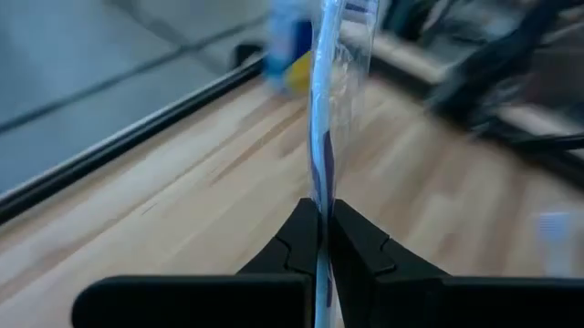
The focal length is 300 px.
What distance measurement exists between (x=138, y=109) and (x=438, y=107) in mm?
1613

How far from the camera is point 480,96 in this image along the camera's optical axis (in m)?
0.564

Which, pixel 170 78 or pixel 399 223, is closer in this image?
pixel 399 223

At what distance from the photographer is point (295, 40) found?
1.620 feet

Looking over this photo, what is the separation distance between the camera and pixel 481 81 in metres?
0.540

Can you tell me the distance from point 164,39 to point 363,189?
7.202 feet

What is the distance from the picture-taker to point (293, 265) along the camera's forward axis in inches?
2.41

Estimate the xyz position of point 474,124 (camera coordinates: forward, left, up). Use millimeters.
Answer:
(587, -361, 84)

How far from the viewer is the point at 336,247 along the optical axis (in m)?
0.086

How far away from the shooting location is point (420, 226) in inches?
17.31

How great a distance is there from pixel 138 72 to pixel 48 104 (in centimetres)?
51.6

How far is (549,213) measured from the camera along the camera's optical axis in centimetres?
48.3

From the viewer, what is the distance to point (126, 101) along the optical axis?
1.709 m

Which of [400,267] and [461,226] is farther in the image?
[461,226]

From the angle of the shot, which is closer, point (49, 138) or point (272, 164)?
point (272, 164)

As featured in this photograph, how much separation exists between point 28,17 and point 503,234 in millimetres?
3020

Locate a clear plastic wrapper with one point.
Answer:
(321, 137)

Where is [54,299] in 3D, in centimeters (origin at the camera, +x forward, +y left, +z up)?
(32.3, 26.5, -14.7)
